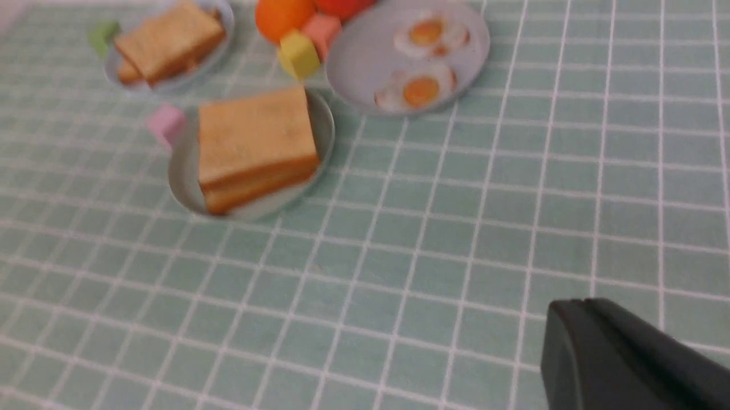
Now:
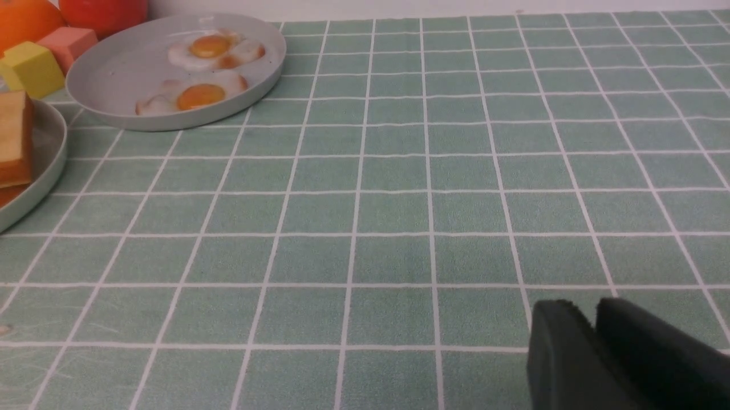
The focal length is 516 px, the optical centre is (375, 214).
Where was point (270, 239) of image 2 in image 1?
[473, 225]
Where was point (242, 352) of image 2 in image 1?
[457, 306]
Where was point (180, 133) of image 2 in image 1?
[406, 121]
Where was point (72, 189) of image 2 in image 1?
[339, 166]
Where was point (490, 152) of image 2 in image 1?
[658, 163]
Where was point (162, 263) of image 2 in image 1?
[403, 234]
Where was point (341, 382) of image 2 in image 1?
[520, 336]
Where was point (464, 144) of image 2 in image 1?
[635, 152]
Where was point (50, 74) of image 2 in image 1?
[311, 61]
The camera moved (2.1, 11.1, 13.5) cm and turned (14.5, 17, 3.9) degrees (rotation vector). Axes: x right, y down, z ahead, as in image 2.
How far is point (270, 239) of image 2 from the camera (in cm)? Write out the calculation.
Match in image 1: (473, 225)
Lens distortion: small
Without the rotation = (473, 225) rotated by (-14.5, -17, -3.9) degrees = (324, 357)
Disparity in y = 357 - 239 = 118 px
Pixels from centre = 357 - 214 = 143 px
Depth = (focal length · move down - pixels from centre · move ahead) / disparity = (516 · 11.1 - 143 · 13.5) / 118 = (5727.6 - 1930.5) / 118 = 3797.1 / 118 = 32.2 cm
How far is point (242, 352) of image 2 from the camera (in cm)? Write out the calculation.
Match in image 1: (457, 306)
Lens distortion: small
Without the rotation = (457, 306) rotated by (-14.5, -17, -3.9) degrees = (314, 449)
Disparity in y = 449 - 352 = 97 px
Pixels from centre = 449 - 214 = 235 px
Depth = (focal length · move down - pixels from centre · move ahead) / disparity = (516 · 11.1 - 235 · 13.5) / 97 = (5727.6 - 3172.5) / 97 = 2555.1 / 97 = 26.3 cm
